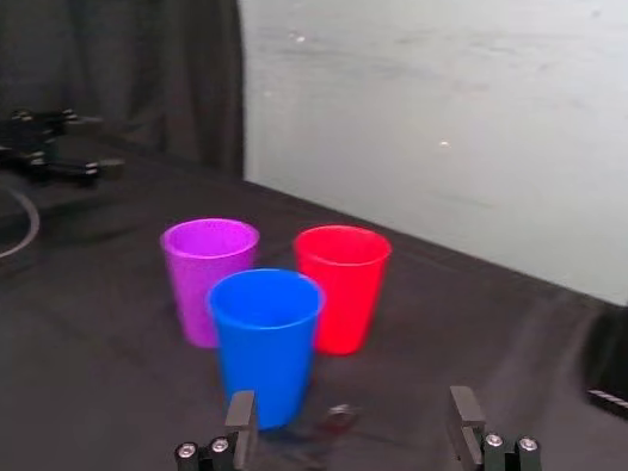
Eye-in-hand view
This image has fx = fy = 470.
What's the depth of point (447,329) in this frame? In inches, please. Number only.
15.1
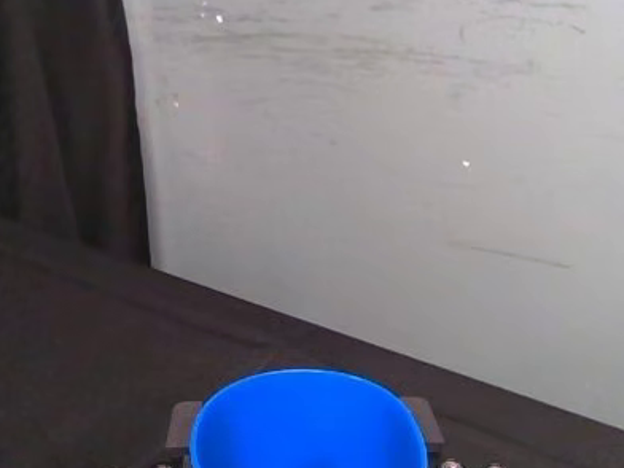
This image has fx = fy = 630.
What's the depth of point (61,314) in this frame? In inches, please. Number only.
17.6
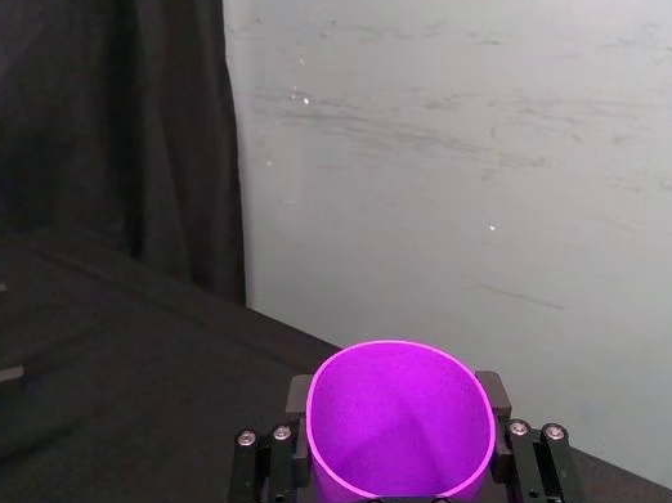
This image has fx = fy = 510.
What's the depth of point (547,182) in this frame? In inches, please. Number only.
23.7
